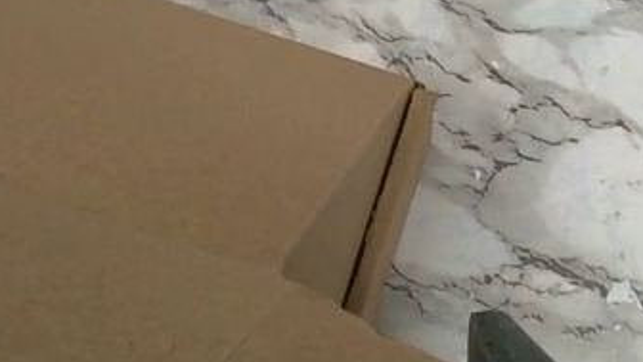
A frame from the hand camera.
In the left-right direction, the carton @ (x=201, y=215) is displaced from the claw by 2.7 cm to the left.
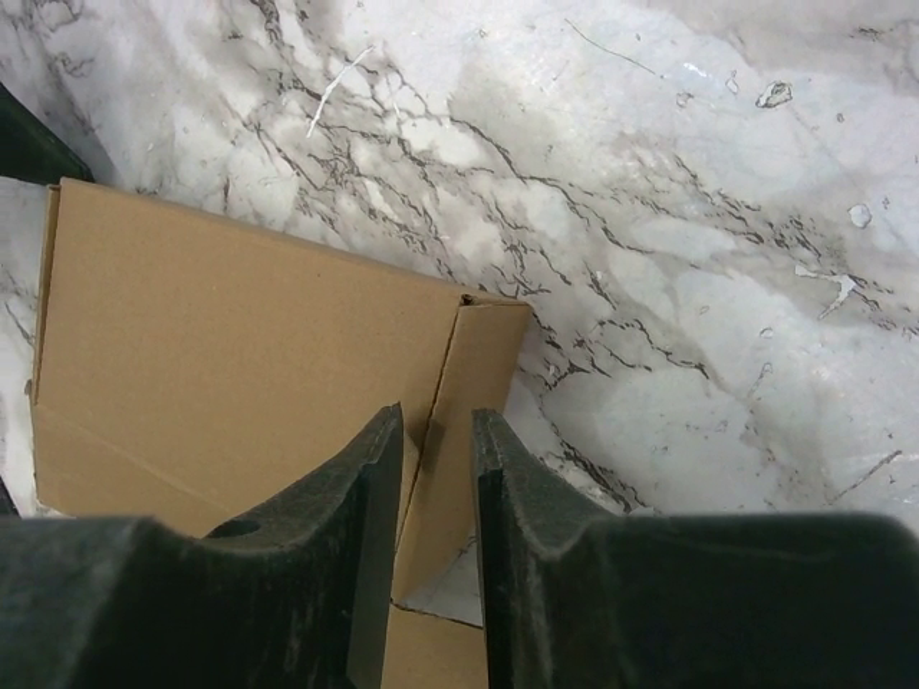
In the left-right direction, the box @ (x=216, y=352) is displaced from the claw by 7.3 cm to the left.
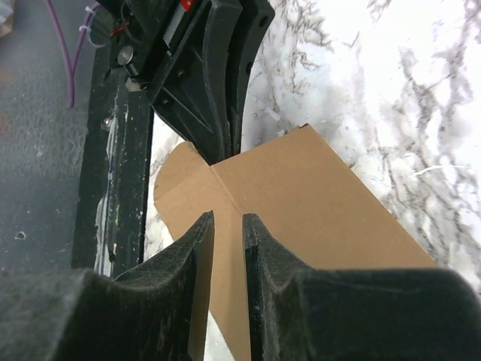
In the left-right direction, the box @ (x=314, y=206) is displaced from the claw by 5.5 cm to the right.
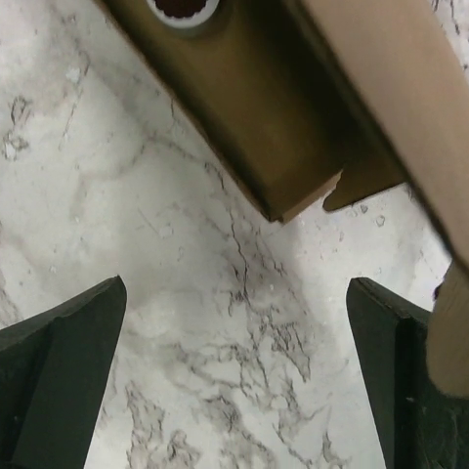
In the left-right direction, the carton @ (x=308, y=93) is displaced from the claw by 3.4 cm to the right.
